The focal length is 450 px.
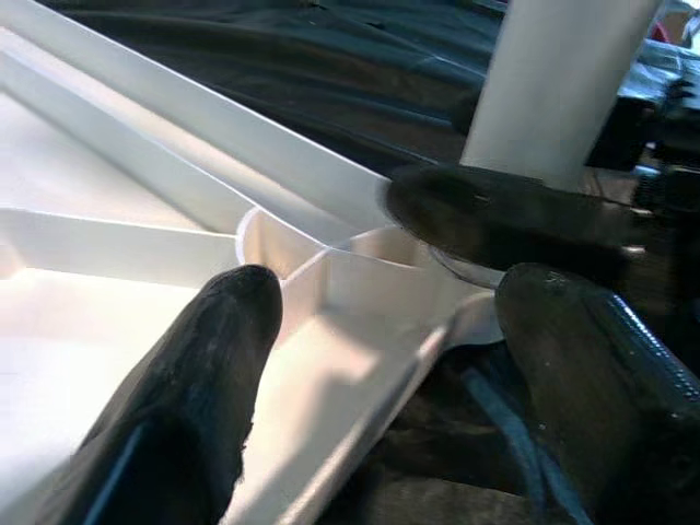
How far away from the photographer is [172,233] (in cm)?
15.2

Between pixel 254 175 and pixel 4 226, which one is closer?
pixel 4 226

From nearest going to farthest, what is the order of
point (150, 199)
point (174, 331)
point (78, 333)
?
point (174, 331) → point (78, 333) → point (150, 199)

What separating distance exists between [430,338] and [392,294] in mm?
20

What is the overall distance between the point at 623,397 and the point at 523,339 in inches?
1.07

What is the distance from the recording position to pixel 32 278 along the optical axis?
0.16 meters

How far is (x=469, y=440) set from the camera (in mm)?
158

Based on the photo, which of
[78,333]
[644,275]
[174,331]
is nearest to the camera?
[174,331]

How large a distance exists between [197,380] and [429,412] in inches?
4.74

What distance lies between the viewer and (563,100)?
12.6 cm

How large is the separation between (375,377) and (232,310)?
0.265 ft

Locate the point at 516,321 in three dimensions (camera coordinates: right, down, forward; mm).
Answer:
(33, 12, 92)

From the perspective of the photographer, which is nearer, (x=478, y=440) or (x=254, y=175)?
(x=478, y=440)

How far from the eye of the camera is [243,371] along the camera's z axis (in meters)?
0.08

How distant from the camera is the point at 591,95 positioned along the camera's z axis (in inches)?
4.96

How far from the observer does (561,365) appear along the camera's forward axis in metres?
0.08

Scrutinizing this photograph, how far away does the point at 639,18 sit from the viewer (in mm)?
113

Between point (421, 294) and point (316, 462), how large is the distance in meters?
0.07

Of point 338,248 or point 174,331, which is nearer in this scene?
point 174,331

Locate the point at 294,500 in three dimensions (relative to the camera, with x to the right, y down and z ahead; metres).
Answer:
(-0.015, 0.061, 0.114)

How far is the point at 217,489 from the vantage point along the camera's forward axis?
0.212ft

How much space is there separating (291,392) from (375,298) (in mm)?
44

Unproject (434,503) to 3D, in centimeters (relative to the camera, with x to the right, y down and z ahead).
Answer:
(2.5, 7.7, 14.2)
